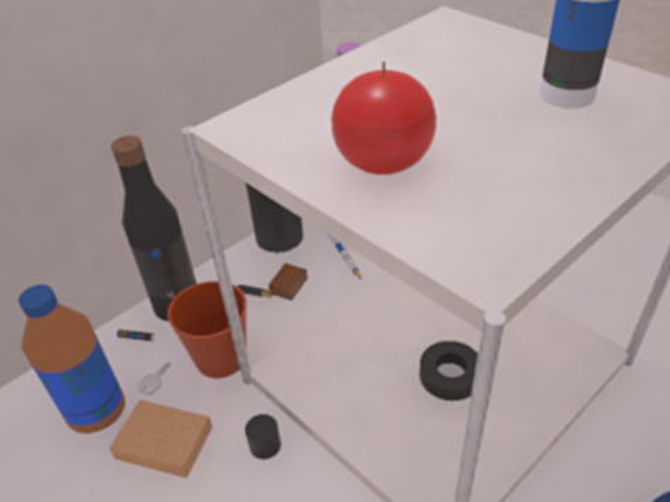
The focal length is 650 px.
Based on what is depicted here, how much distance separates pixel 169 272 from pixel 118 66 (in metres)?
0.45

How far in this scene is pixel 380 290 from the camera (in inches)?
30.79

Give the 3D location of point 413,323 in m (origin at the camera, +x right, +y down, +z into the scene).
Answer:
(0.090, 0.083, 0.740)

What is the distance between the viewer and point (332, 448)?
627 millimetres

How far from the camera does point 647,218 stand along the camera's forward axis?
0.88 metres

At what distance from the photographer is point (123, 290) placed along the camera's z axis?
1231 millimetres

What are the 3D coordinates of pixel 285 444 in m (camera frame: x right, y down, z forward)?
(-0.050, 0.196, 0.649)

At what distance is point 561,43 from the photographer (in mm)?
473

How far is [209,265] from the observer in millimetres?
857

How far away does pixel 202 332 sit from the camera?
2.424 feet

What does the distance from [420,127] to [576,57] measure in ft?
0.49

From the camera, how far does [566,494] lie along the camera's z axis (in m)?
0.59

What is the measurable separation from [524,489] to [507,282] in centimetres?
32.4

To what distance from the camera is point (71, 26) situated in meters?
0.95

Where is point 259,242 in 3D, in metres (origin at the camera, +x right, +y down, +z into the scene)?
(-0.100, -0.011, 0.863)
